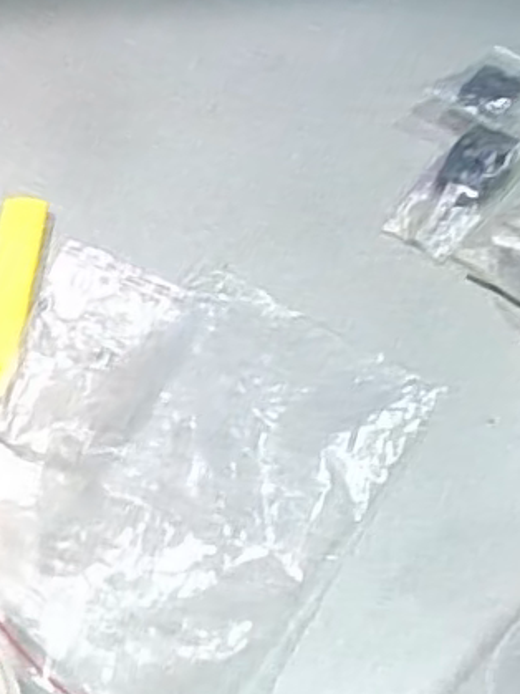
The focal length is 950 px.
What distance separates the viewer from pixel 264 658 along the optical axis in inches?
16.15

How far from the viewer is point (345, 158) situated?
1.887ft

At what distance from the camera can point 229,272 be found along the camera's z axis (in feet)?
1.712

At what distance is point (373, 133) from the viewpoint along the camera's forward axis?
1.931ft

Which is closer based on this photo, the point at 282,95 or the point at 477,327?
the point at 477,327

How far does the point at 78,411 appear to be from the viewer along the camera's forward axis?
1.537ft

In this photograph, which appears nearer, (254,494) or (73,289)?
(254,494)

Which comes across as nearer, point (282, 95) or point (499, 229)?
point (499, 229)

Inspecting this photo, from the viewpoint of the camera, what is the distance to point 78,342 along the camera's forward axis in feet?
1.621

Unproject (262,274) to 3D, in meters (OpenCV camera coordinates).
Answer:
(0.001, -0.040, 0.521)

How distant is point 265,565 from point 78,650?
3.53 inches

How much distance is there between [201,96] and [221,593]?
1.112 feet

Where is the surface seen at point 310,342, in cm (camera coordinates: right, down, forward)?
(2.6, -0.3, 49.7)

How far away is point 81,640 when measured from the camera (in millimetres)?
411

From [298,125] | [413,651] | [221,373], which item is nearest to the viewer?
[413,651]

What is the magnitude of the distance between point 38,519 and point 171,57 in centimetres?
35.1

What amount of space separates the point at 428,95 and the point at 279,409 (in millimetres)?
245

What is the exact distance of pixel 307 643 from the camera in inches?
16.39

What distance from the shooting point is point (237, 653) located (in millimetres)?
409

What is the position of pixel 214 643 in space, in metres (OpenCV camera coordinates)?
(-0.020, 0.128, 0.413)

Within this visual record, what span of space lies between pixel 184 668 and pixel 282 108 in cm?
35.9

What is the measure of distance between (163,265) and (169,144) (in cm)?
11.5

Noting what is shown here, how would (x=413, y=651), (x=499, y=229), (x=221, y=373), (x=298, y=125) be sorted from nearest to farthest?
(x=413, y=651)
(x=221, y=373)
(x=499, y=229)
(x=298, y=125)
